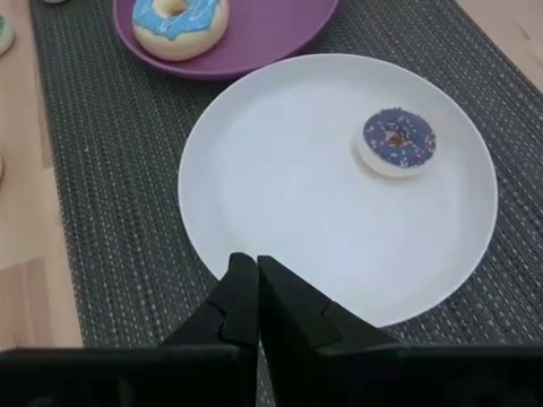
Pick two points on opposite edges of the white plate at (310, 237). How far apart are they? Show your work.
True span ≈ 19.6 cm
Opposite edges: (189, 136), (494, 228)
Apparent span = √((494 − 189)² + (228 − 136)²) = 319 px
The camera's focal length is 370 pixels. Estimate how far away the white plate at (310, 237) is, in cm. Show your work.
Distance = focal length × true span / apparent span = 370 × 19.6 / 319 = 22.7 cm
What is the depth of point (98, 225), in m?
0.273
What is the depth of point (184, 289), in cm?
24.5
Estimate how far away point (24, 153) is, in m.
0.312
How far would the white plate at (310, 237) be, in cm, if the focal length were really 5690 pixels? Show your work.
Distance = focal length × true span / apparent span = 5690 × 19.6 / 319 = 349.6 cm
